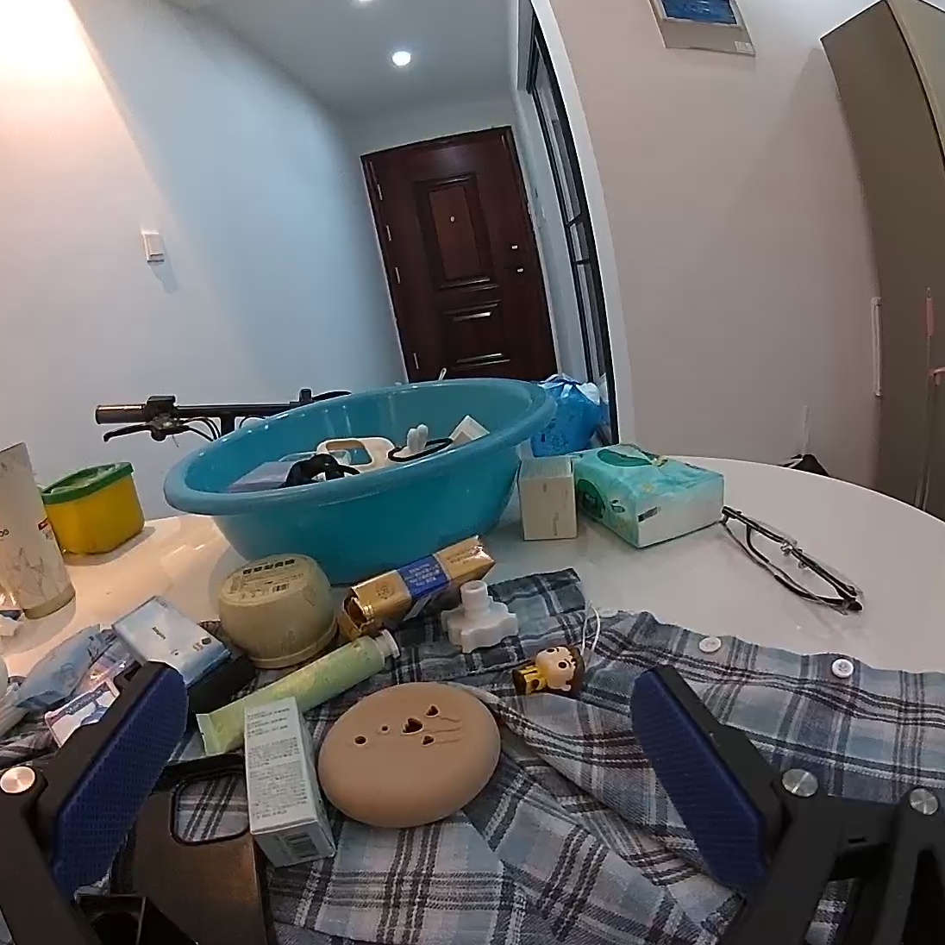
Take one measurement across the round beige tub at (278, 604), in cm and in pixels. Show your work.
Actual span ≈ 7.1 cm
Edges: (222, 629), (334, 597)
Span in the image = √((334 − 222)² + (629 − 597)²) = 116 px
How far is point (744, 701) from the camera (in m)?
0.20
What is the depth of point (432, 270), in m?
3.84
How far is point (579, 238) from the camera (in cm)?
239.3
